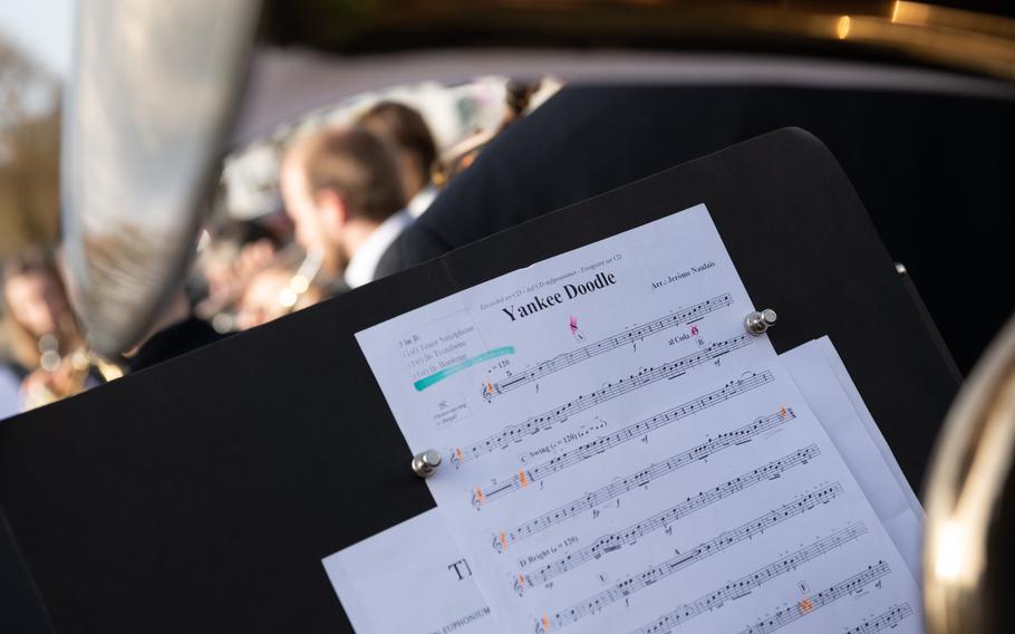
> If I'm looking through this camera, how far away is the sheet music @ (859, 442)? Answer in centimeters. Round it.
95
